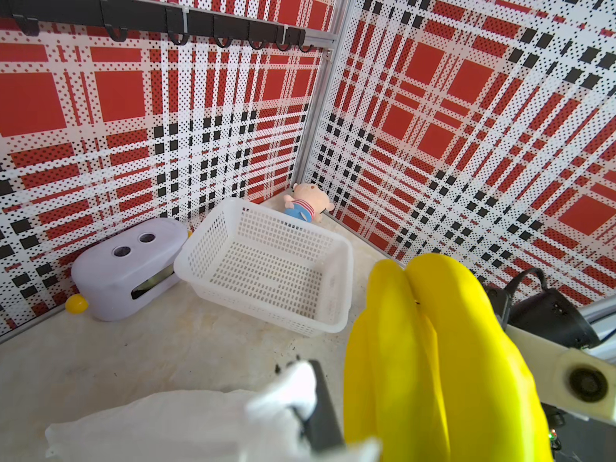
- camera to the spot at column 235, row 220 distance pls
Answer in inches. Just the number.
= 26.9
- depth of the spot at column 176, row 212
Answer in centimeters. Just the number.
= 64.2
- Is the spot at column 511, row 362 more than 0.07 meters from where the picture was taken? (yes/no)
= yes
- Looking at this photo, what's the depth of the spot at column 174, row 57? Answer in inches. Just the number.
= 16.9
